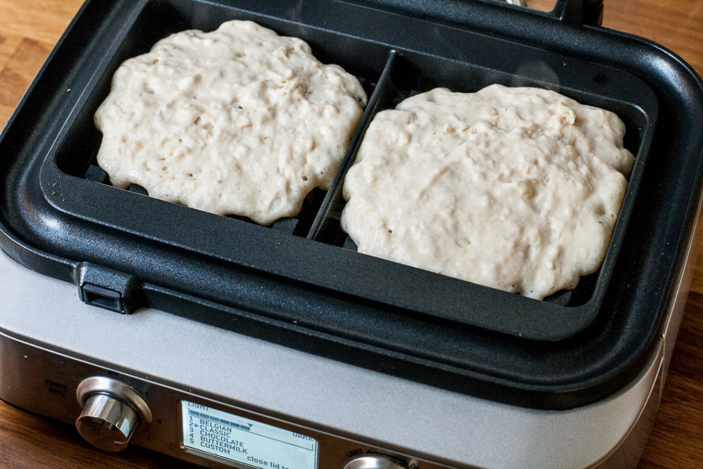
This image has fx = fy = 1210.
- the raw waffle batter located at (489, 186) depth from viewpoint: 56.1 cm
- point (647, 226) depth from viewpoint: 55.2 cm
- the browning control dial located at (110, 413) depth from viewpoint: 53.7 cm
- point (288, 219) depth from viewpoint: 57.2 cm
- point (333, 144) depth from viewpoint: 58.6 cm
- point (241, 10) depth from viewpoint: 62.5 cm
